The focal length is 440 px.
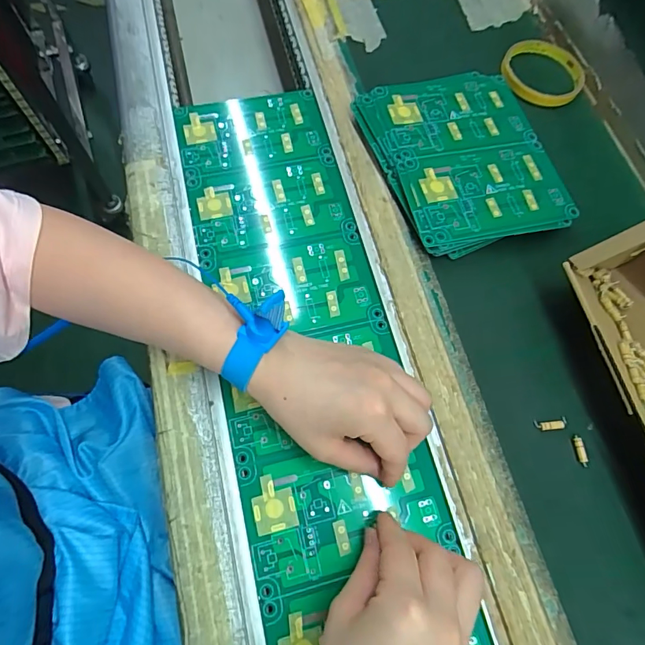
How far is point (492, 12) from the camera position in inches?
19.34

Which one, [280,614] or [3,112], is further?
[3,112]

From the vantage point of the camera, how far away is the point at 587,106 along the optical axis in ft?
1.467

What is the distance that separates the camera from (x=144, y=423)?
1.438ft

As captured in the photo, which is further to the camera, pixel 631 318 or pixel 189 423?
pixel 631 318

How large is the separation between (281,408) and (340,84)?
1.080ft

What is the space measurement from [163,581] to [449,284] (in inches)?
14.64

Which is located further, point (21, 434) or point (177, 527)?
point (21, 434)

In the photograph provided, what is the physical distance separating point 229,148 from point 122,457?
1.036 ft

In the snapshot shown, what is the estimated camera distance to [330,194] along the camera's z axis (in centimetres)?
39.8

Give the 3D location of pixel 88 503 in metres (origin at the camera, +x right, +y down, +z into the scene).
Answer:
(-0.209, 0.161, 0.394)

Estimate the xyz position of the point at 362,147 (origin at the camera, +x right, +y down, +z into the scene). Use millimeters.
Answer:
(37, -163, 410)

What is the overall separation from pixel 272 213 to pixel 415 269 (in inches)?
5.25

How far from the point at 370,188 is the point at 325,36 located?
194 millimetres

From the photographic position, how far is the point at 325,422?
0.268 metres

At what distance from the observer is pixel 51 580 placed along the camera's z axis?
1.146ft

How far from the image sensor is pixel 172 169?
0.392 metres

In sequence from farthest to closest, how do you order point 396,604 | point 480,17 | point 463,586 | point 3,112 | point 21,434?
point 3,112
point 480,17
point 21,434
point 463,586
point 396,604

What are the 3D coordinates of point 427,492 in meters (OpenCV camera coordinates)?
(0.075, 0.120, 0.313)

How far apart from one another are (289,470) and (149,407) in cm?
19.2

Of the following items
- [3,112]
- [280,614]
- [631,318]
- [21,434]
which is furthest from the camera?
[3,112]

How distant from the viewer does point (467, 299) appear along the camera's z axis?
35.9 centimetres

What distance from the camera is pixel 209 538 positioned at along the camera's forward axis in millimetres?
284
